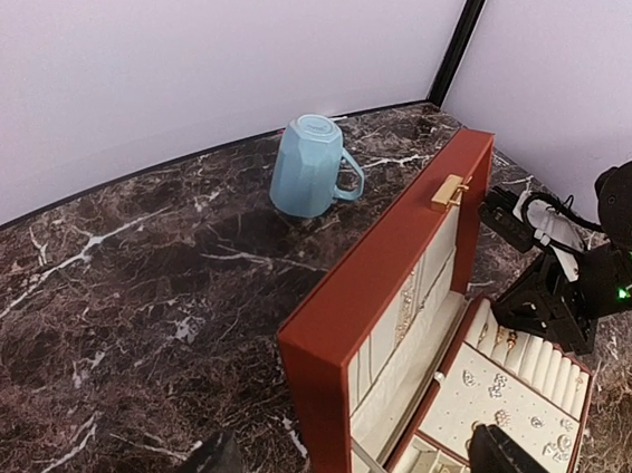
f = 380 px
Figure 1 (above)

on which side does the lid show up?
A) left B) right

B

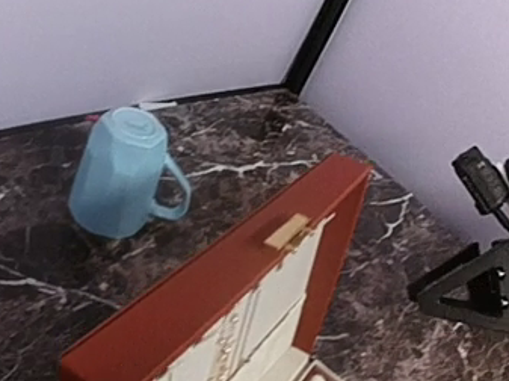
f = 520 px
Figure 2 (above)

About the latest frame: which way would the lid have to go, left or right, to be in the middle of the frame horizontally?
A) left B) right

B

